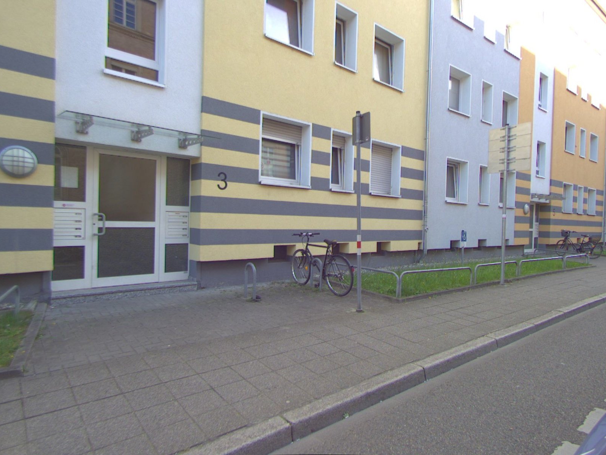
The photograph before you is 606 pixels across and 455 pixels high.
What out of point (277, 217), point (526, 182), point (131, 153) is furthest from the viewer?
point (526, 182)

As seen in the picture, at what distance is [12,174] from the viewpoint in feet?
16.4

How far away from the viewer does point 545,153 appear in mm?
15787

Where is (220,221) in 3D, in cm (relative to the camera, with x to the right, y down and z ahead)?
(-148, -10, 684)

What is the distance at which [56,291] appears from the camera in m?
5.59

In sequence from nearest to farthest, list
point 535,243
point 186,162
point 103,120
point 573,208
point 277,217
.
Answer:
point 103,120 < point 186,162 < point 277,217 < point 535,243 < point 573,208

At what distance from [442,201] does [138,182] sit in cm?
840

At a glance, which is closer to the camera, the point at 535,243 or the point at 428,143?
the point at 428,143

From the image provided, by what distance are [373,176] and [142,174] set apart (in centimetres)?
550

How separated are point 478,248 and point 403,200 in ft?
15.7

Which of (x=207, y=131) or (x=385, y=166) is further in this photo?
(x=385, y=166)

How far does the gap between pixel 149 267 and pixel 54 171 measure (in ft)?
6.66

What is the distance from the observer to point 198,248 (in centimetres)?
671

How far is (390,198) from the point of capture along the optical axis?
32.4 ft

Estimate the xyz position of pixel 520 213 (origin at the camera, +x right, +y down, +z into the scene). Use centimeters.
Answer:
(846, -53, 1428)

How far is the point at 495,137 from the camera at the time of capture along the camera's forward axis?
28.4ft

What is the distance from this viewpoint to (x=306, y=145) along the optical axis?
26.9 feet

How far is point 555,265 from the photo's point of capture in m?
11.3

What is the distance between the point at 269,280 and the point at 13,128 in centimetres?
462

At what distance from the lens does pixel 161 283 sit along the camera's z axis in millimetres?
6401

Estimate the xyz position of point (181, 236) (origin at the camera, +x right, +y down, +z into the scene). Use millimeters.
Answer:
(-2179, 156, 6847)

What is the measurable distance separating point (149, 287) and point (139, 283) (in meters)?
0.26

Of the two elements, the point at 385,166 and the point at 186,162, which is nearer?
the point at 186,162
